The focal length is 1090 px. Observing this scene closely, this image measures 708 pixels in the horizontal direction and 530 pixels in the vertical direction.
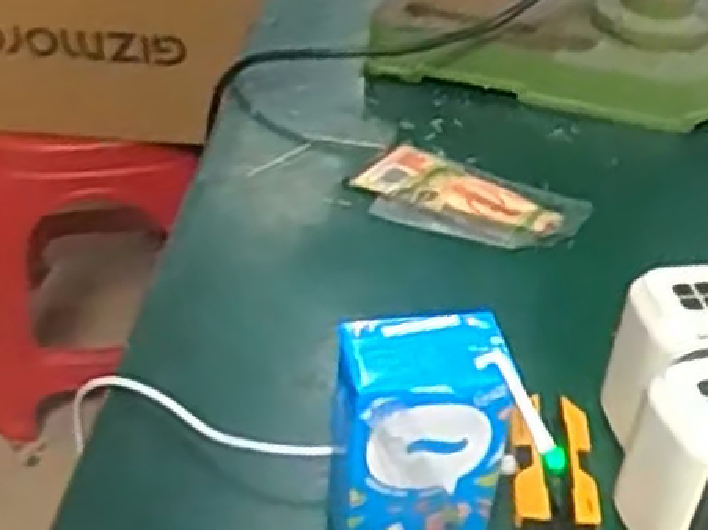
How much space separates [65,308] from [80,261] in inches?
4.21

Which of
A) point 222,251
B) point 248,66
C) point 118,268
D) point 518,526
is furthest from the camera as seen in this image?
point 118,268

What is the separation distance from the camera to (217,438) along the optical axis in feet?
1.721

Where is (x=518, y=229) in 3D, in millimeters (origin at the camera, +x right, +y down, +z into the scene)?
(104, -22, 690)

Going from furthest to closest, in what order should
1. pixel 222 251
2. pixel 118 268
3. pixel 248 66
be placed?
pixel 118 268 > pixel 248 66 > pixel 222 251

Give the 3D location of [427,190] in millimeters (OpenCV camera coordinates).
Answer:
(48, -48, 713)

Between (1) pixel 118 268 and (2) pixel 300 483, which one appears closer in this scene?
(2) pixel 300 483

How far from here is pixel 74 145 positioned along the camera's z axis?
1395 mm

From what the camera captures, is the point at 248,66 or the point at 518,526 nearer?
the point at 518,526

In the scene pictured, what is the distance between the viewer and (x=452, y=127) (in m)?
0.806

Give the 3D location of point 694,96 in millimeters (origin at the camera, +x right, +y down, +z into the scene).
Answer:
(257, -127, 824)

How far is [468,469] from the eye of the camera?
0.454 m

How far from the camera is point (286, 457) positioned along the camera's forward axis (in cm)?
50.8

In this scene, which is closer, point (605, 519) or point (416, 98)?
point (605, 519)

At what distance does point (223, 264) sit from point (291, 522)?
217 millimetres

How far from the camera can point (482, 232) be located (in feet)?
2.262

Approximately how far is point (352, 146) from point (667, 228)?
223 mm

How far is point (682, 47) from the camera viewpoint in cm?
84.0

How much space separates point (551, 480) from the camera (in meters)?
0.501

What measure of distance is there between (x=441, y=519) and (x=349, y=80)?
448mm

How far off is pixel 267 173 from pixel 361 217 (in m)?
0.081

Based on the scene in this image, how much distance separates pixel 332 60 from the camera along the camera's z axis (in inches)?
32.29

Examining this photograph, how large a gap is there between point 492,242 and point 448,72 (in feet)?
0.688
